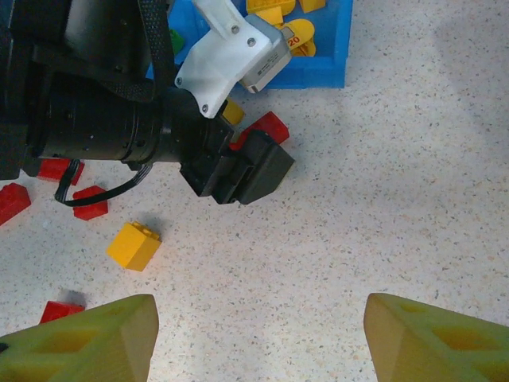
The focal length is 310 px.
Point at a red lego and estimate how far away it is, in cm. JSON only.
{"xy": [14, 199], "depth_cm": 39.0}
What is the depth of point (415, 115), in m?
0.329
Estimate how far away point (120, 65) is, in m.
0.156
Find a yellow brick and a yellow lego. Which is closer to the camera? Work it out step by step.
Yellow brick: at (273, 15), depth ≈ 37.6 cm
Yellow lego: at (133, 248), depth ≈ 31.5 cm
Compare the depths: 31.5 < 37.6
Closer to the camera: yellow lego
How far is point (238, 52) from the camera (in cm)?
21.1
